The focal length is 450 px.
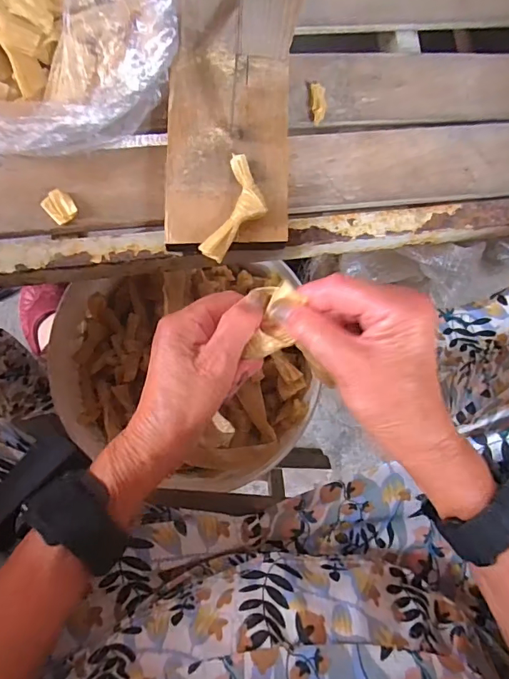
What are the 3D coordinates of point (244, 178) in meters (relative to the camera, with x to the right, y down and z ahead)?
(-0.007, -0.109, 0.302)

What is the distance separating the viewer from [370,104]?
0.354 metres

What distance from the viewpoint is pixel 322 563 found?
272 millimetres

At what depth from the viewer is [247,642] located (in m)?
0.223

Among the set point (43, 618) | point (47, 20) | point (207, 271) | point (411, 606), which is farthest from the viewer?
point (207, 271)

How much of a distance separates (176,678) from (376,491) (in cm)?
17.3

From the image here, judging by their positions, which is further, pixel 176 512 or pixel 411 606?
pixel 176 512

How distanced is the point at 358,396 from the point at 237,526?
0.134 metres

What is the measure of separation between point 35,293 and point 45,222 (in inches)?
14.12

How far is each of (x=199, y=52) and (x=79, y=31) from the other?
0.260 ft

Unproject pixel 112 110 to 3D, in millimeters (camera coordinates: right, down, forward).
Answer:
(-99, -161, 314)

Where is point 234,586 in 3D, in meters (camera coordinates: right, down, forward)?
(-0.011, 0.140, 0.255)

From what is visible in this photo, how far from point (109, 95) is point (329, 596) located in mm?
344

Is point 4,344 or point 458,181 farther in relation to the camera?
point 4,344

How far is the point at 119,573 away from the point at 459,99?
432 mm

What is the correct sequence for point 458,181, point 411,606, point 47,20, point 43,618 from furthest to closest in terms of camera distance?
point 458,181
point 47,20
point 411,606
point 43,618

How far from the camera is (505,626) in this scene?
23.8 centimetres

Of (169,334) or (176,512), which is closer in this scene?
(169,334)

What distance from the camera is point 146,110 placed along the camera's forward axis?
0.325m

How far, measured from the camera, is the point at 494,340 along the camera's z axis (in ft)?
1.287

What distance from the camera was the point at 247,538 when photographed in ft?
0.989

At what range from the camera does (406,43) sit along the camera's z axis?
37.9cm

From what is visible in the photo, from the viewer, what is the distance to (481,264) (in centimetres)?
39.4
